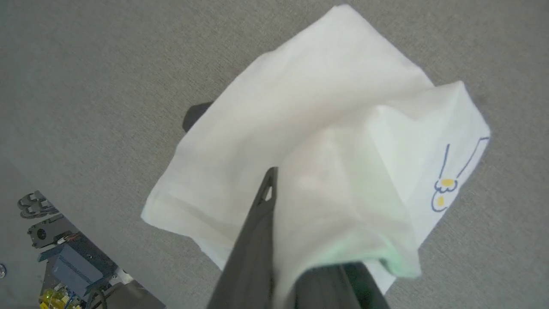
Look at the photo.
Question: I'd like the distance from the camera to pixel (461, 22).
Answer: 15.6 cm

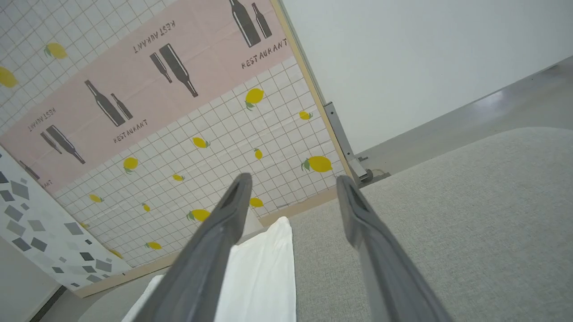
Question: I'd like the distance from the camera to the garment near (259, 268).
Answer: 35.2 cm

